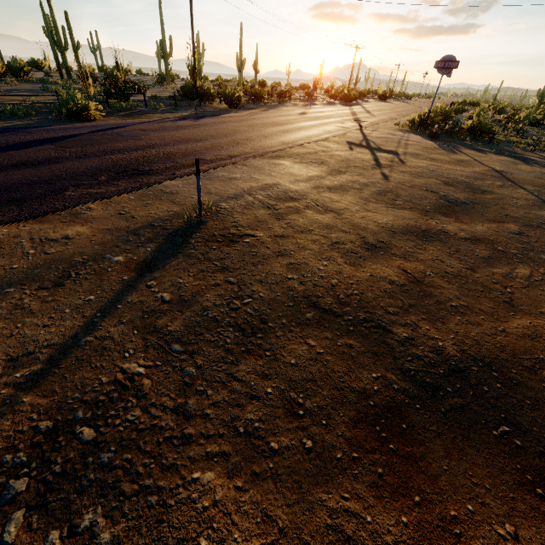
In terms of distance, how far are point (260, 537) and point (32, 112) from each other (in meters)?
17.8

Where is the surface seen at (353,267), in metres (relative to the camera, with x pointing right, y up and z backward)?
(1.39, 0.08, -4.65)

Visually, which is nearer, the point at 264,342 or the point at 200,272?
the point at 264,342

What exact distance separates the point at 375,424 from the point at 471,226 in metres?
6.65

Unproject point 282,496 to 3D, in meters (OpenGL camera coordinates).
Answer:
(0.07, -1.69, -2.05)

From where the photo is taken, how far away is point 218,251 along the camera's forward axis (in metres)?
4.61

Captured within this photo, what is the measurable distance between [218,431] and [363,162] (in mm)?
11228

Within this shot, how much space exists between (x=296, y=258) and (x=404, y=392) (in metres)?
2.54

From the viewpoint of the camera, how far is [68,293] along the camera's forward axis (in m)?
3.49

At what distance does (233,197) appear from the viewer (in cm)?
660

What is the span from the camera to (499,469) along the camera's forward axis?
2.43 m

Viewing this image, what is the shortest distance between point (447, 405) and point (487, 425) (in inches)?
15.1

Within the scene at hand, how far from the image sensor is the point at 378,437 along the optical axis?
2518mm

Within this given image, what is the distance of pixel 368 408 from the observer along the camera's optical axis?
2715mm

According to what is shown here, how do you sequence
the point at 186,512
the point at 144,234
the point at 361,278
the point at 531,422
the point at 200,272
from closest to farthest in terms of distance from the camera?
the point at 186,512 → the point at 531,422 → the point at 200,272 → the point at 361,278 → the point at 144,234

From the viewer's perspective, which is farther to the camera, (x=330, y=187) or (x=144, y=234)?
(x=330, y=187)

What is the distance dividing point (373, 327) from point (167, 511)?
9.28 feet

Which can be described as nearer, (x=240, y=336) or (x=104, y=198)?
(x=240, y=336)

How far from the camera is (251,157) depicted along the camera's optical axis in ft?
31.5

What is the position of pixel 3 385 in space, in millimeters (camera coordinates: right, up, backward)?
(-2432, -1021, -2467)

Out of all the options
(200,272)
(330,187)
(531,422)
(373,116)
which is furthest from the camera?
(373,116)

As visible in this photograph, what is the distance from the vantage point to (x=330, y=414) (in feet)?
8.61

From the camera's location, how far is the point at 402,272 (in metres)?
4.72
